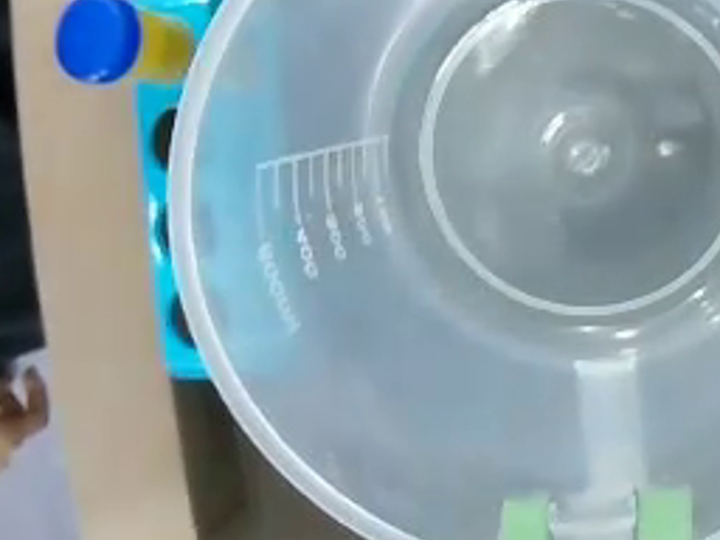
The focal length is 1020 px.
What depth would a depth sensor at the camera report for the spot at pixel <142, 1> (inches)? 16.8 inches
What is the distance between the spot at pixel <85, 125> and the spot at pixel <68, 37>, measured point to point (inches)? 5.7 inches
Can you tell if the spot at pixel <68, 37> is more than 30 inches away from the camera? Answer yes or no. no
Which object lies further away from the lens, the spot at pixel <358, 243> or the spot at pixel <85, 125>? the spot at pixel <85, 125>
